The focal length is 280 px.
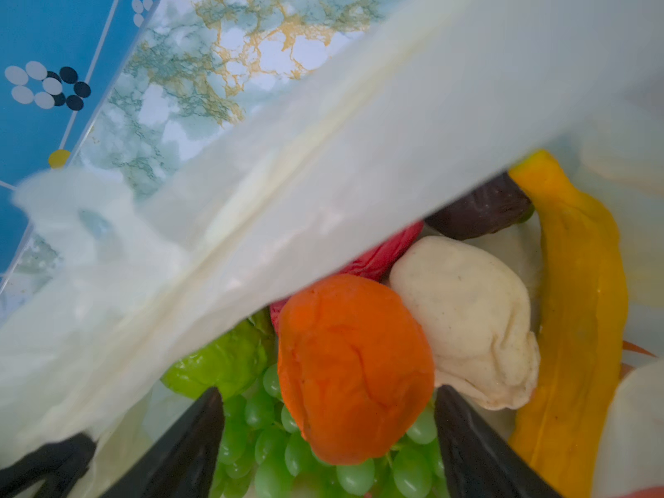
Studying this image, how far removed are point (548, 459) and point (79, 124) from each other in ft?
1.669

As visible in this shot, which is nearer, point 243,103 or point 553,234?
point 553,234

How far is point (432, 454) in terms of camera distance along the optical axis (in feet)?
0.446

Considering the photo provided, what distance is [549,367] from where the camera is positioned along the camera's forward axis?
139 millimetres

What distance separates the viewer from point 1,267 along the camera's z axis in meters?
0.327

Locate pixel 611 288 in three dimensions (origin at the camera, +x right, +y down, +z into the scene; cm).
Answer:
(12.3, 1.6, 12.8)

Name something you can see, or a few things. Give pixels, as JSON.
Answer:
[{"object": "green toy grapes", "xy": [273, 452]}, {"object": "round orange toy fruit", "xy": [355, 345]}]

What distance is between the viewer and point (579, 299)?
0.436 ft

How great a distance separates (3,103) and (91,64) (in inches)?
3.72

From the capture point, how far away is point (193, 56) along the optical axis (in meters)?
0.273

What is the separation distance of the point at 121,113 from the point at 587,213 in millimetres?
395

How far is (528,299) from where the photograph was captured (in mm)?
127

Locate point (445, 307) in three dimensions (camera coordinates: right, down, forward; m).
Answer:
(0.050, 0.024, 0.126)

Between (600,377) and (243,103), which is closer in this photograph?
(600,377)

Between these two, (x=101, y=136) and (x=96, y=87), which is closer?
(x=101, y=136)

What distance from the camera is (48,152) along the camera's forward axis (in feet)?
1.051

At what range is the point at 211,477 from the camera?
0.275 ft

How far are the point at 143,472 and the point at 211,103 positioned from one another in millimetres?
274
